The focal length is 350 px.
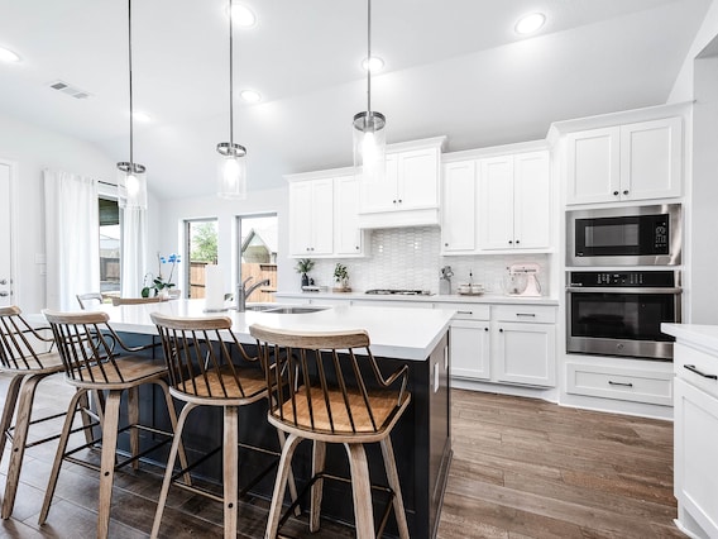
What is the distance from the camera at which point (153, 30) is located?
2603 mm

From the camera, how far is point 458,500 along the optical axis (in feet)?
5.70

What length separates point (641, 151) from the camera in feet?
8.76

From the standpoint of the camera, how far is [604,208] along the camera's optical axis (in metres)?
2.80

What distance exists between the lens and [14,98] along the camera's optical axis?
3607 millimetres

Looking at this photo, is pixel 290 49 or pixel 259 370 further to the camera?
pixel 290 49

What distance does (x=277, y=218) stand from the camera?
16.3ft

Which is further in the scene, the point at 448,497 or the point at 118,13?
the point at 118,13

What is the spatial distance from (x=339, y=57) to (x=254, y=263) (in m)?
3.23

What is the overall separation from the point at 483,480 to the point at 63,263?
5.02m

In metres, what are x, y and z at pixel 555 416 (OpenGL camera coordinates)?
(1.54, -1.16, -2.71)

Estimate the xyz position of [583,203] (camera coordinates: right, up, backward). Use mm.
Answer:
(1861, 549, -2855)

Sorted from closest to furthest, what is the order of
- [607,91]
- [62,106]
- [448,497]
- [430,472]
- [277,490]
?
[277,490] → [430,472] → [448,497] → [607,91] → [62,106]

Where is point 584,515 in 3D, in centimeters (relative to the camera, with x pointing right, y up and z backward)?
(106, -116, -162)

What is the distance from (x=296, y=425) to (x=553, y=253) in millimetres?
3058

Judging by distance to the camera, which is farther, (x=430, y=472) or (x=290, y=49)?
(x=290, y=49)

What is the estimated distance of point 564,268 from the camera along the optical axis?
291cm

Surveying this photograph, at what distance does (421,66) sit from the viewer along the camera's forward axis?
9.67 feet

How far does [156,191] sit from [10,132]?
1.80 meters

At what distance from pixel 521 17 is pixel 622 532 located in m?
3.02

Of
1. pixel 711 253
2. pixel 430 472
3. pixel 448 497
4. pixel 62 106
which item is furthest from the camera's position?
pixel 62 106

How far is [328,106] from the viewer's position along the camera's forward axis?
3.53 m

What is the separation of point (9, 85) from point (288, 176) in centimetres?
274
